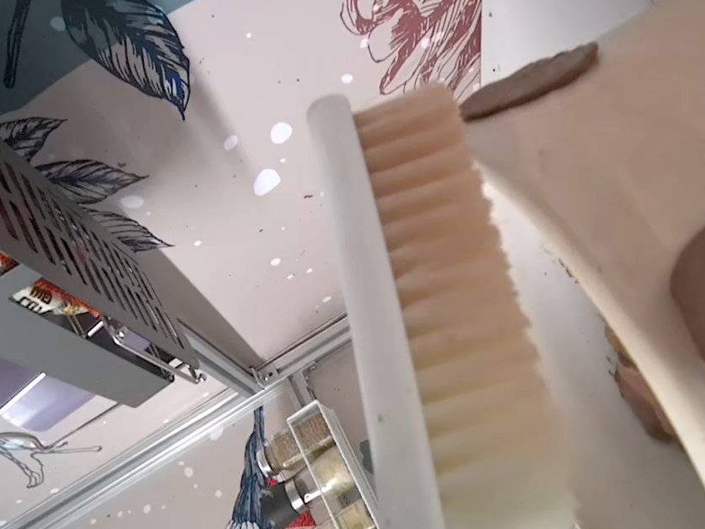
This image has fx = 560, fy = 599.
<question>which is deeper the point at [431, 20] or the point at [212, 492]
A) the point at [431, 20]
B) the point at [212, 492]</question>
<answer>B</answer>
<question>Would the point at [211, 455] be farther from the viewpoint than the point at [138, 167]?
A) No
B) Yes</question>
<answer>B</answer>
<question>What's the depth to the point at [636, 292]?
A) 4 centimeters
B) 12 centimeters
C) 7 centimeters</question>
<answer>B</answer>
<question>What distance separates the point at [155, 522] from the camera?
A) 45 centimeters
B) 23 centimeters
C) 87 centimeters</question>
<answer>C</answer>
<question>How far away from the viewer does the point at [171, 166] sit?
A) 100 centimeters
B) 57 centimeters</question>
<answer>B</answer>
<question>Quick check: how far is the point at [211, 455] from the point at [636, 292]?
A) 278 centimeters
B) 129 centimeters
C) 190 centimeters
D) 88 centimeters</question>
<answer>D</answer>
